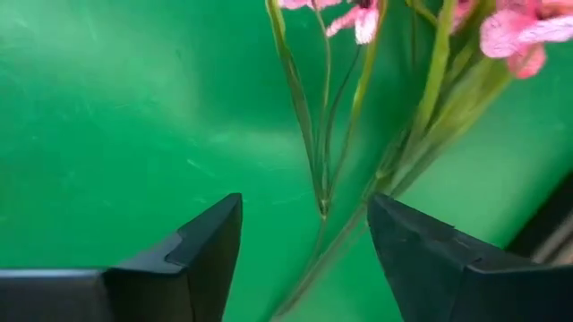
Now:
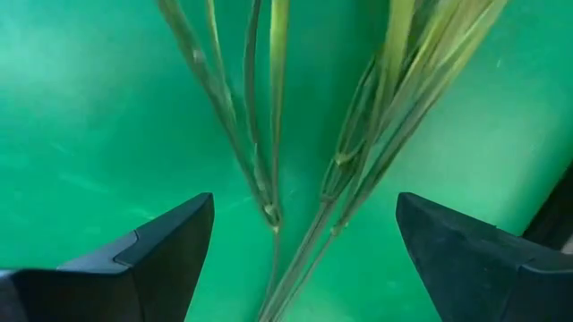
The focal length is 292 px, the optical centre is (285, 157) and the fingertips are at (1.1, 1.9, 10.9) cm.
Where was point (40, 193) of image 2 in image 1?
[172, 169]
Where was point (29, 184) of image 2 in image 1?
[167, 162]
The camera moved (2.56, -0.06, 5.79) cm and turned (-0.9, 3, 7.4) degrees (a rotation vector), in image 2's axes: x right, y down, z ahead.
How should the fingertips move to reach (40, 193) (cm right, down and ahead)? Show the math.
Same point in image 1: (172, 169)
Lens distortion: small
Without the rotation = (172, 169) rotated by (0.9, -3, -7.4) degrees = (156, 180)
Shift in x = 156 - 40 = 116 px
Pixels from centre = 156 - 285 = -129 px
Depth = (focal length × move right - pixels from centre × move ahead) / shift = (292 × 2.56 - (-129) × 5.79) / 116 = (747.52 - (-746.91)) / 116 = 1494.43 / 116 = 12.9 cm
Right of the camera ≈ -11.0 cm
Down from the camera ≈ 1.6 cm
Offset = (right, down, depth) - fingertips = (-11.0, 1.6, 12.9) - (1.1, 1.9, 10.9) = (-12.1, -0.3, 2.0) cm
Between the fingers? no
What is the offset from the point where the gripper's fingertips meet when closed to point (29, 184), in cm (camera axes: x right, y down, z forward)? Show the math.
Same point in image 1: (167, 162)
Lens distortion: small
Without the rotation = (167, 162) rotated by (0.9, -3, -7.4) degrees = (150, 174)
Shift in x = 150 - 29 = 121 px
Pixels from centre = 150 - 285 = -135 px
Depth = (focal length × move right - pixels from centre × move ahead) / shift = (292 × 2.56 - (-135) × 5.79) / 121 = (747.52 - (-781.65)) / 121 = 1529.17 / 121 = 12.6 cm
Right of the camera ≈ -11.2 cm
Down from the camera ≈ 1.2 cm
Offset = (right, down, depth) - fingertips = (-11.2, 1.2, 12.6) - (1.1, 1.9, 10.9) = (-12.3, -0.7, 1.7) cm
Between the fingers? no
